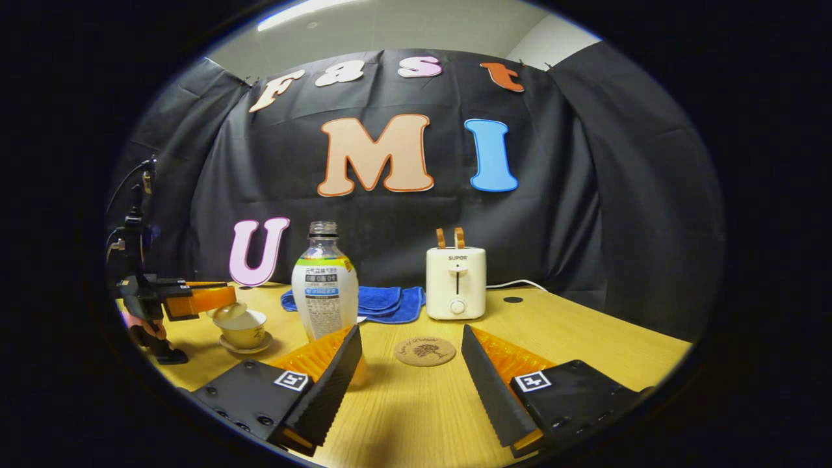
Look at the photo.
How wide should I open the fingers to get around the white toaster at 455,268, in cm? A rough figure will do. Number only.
12
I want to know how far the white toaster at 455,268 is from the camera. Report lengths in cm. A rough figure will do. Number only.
40
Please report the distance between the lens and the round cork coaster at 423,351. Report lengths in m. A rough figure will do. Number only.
0.28
